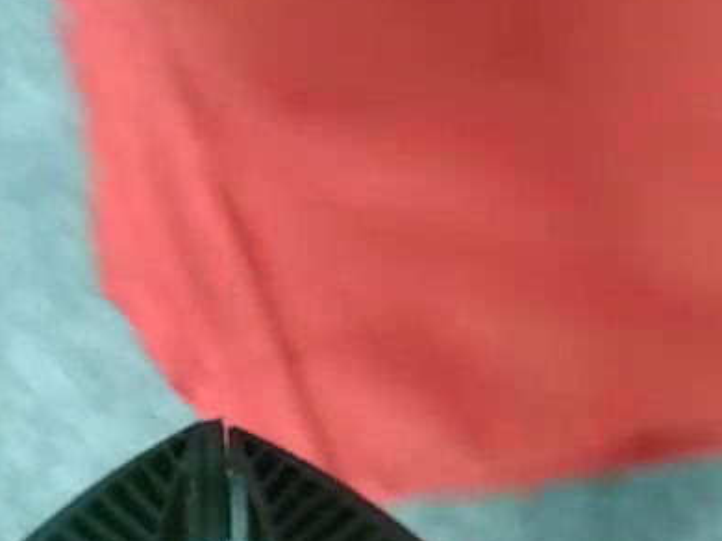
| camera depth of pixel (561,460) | 23cm |
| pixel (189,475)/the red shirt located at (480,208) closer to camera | Pixel (189,475) |
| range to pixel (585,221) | 21cm |
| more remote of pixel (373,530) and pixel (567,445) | Pixel (567,445) |
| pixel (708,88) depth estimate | 21cm |
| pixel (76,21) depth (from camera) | 19cm |
